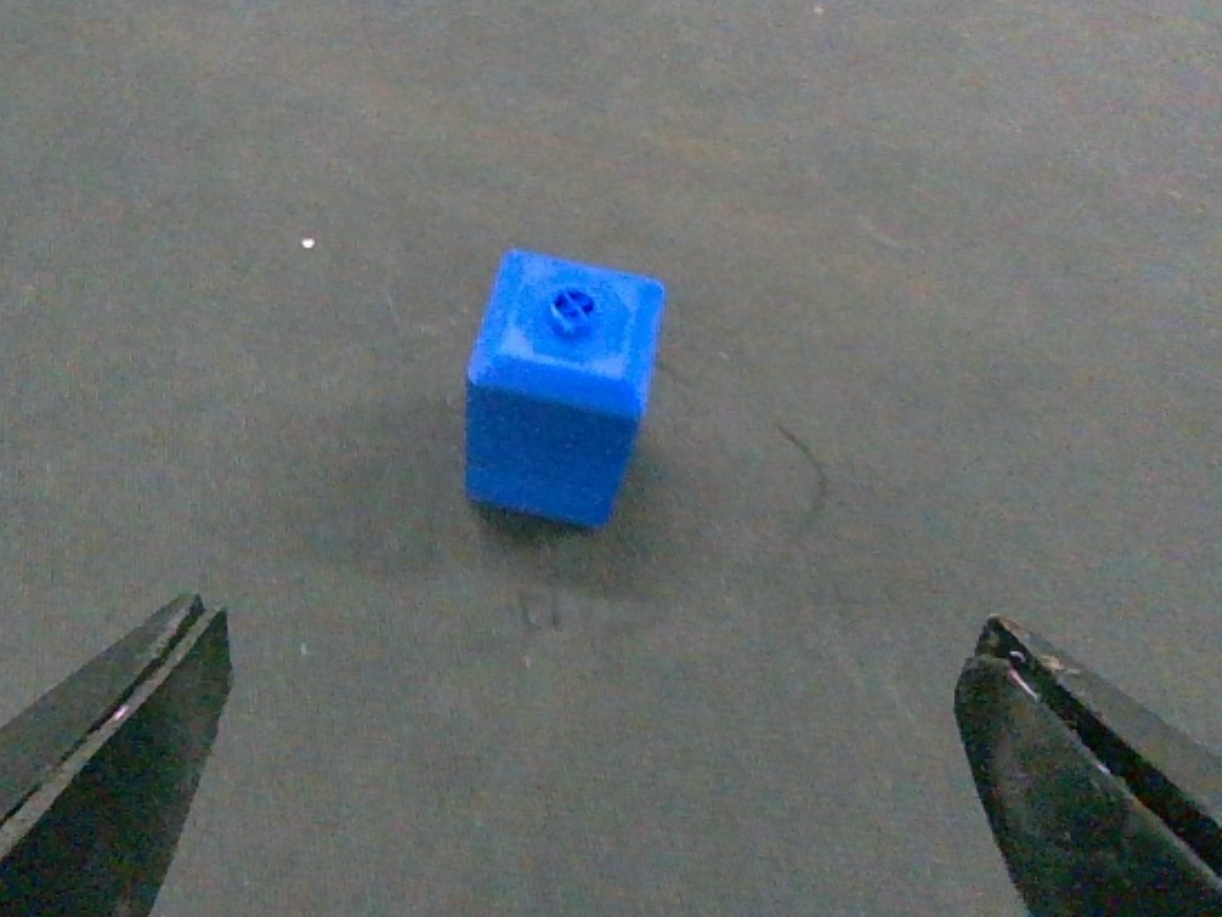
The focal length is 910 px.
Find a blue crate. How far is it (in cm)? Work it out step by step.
Position in the image: (560, 364)
Opposite edges: (469, 371), (646, 408)
Size in the image = √((646 - 469)² + (408 - 371)²) = 181 px
Real size ≈ 4.5 cm
Distance from the camera = focal length × real size / size in the image = 910 × 4.5 / 181 = 22.6 cm
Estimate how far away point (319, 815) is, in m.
0.229
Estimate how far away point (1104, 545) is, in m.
0.285
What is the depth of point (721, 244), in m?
0.348
